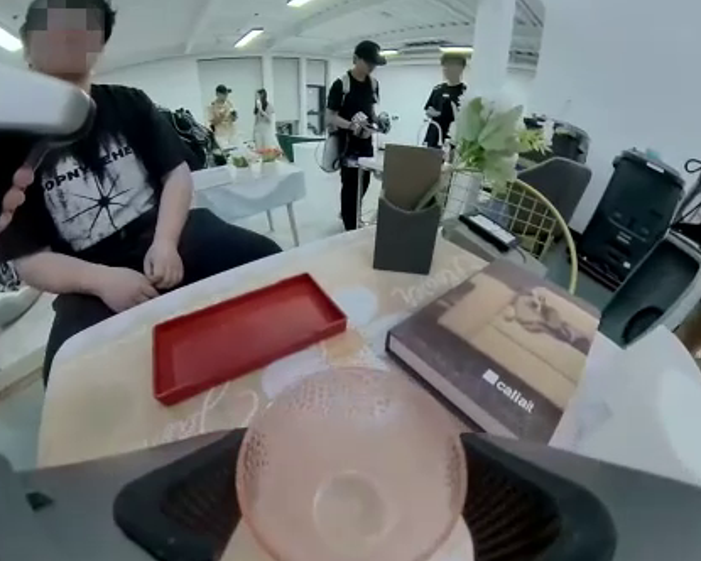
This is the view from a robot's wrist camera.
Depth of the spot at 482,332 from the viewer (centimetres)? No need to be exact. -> 22
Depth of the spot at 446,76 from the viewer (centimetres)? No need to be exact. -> 186
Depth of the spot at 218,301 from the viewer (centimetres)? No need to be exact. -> 30
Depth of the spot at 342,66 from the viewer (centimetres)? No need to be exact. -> 452
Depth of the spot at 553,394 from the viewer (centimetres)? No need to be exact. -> 16
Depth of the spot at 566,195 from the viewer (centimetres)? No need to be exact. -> 94
